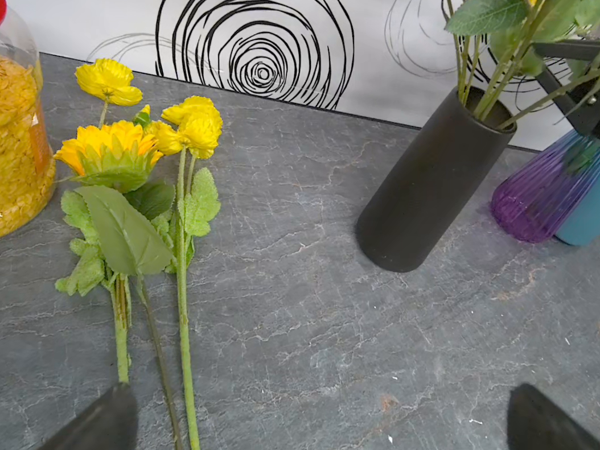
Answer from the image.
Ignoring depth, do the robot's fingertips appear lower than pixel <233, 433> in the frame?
No
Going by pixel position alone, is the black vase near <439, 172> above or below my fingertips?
Above
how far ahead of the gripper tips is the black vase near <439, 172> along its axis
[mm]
272 mm
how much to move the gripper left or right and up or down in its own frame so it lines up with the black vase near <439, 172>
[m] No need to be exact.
Right 0.11 m; down 0.07 m
